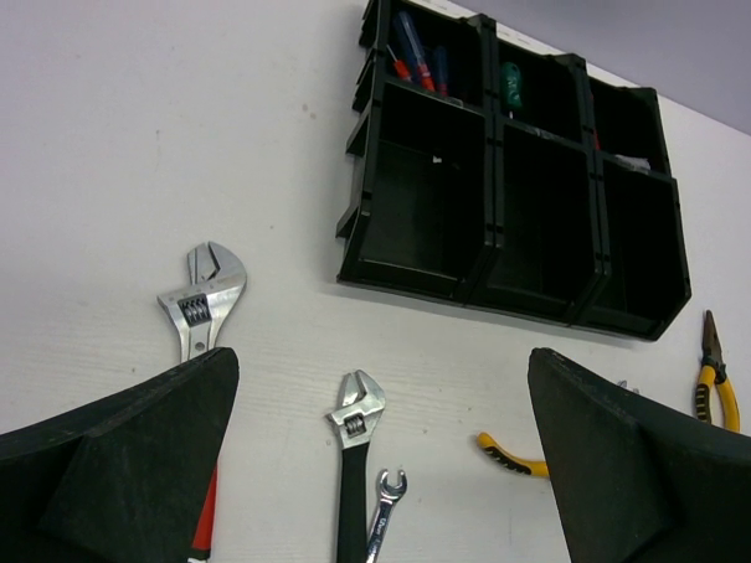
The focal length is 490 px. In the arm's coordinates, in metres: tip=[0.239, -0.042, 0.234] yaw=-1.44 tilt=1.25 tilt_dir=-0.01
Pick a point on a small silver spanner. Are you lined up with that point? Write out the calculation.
Small silver spanner: pixel (390, 495)
Where the gripper would land, going straight down: (270, 426)
Error right in the image: about 0.098 m
Error up in the image: about -0.051 m
Image right, in the arm's axes = (cos(yaw), sin(yaw)) = (cos(-1.44), sin(-1.44)) = (0.130, -0.991)
Image up, in the arm's axes = (-sin(yaw), cos(yaw)) = (0.991, 0.130)
Move = error right * image right + error up * image up = 0.098 * (0.130, -0.991) + (-0.051) * (0.991, 0.130) = (-0.038, -0.104) m
Goal = tip + move = (0.239, -0.042) + (-0.038, -0.104) = (0.201, -0.146) m
Length of the move = sqrt((-0.038)^2 + (-0.104)^2) = 0.111 m
Lined up (within 0.02 m)? 0.111 >= 0.02, so no
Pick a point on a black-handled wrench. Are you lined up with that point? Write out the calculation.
Black-handled wrench: pixel (356, 418)
Where the gripper would land, going straight down: (270, 426)
Error right in the image: about 0.067 m
Error up in the image: about 0.007 m
Image right, in the arm's axes = (cos(yaw), sin(yaw)) = (cos(-1.44), sin(-1.44)) = (0.130, -0.991)
Image up, in the arm's axes = (-sin(yaw), cos(yaw)) = (0.991, 0.130)
Move = error right * image right + error up * image up = 0.067 * (0.130, -0.991) + 0.007 * (0.991, 0.130) = (0.016, -0.065) m
Goal = tip + move = (0.239, -0.042) + (0.016, -0.065) = (0.255, -0.107) m
Length of the move = sqrt(0.016^2 + (-0.065)^2) = 0.067 m
Lined up (within 0.02 m)? 0.067 >= 0.02, so no
